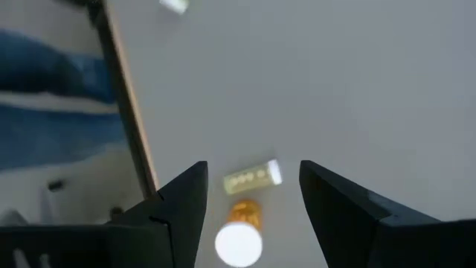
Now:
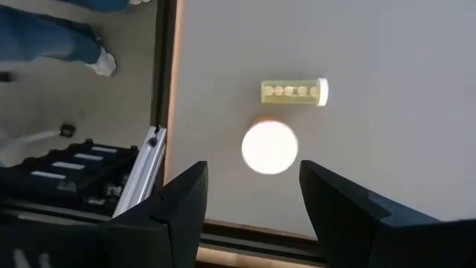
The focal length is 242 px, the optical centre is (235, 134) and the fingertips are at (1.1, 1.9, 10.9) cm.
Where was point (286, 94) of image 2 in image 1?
[249, 180]
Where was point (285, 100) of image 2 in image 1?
[249, 186]
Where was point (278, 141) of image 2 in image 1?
[245, 238]
